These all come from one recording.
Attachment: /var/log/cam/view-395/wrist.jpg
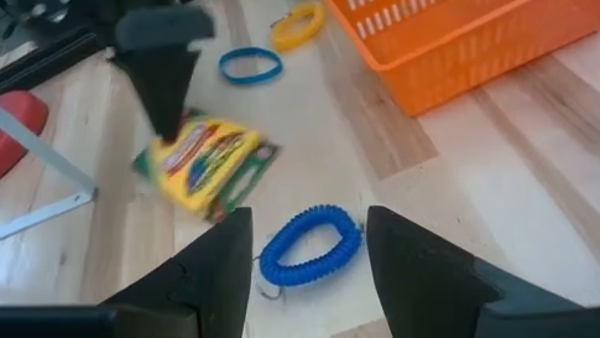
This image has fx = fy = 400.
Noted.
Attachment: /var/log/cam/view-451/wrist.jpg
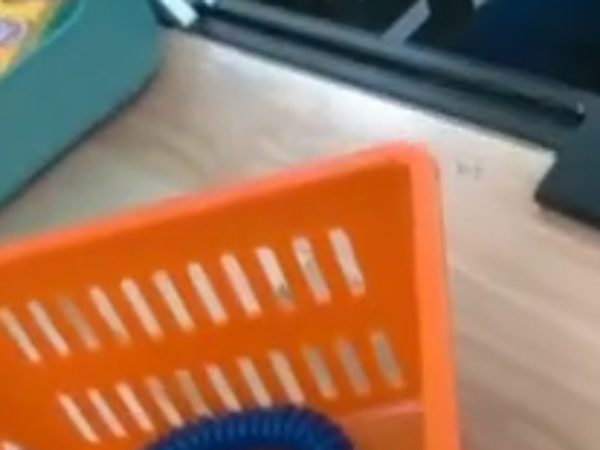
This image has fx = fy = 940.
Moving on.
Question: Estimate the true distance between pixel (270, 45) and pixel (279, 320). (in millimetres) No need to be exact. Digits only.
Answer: 155

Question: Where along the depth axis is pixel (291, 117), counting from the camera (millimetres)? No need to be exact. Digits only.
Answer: 287

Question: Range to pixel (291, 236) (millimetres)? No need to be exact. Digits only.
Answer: 171

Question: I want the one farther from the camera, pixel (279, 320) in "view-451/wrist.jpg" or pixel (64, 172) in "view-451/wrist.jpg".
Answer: pixel (64, 172) in "view-451/wrist.jpg"

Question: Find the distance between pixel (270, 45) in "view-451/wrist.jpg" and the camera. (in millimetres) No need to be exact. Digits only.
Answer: 317

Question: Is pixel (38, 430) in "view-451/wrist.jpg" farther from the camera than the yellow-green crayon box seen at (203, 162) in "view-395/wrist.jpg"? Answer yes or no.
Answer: No.

